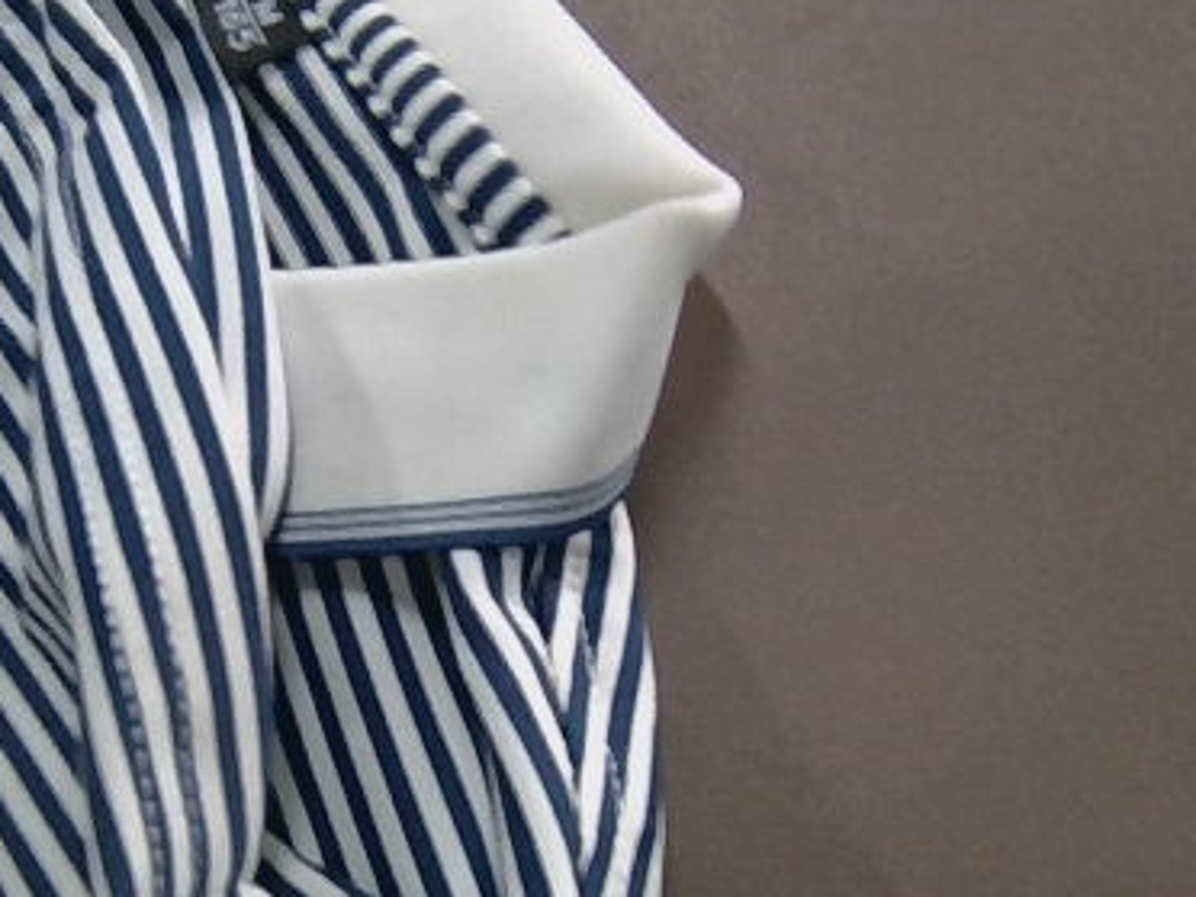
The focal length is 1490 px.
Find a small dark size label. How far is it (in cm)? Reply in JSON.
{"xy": [249, 24], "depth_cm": 22.4}
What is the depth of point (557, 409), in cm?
19.1
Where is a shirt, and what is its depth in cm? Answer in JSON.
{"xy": [4, 384], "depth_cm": 21.1}
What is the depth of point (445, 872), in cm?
18.9
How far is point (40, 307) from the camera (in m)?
0.206
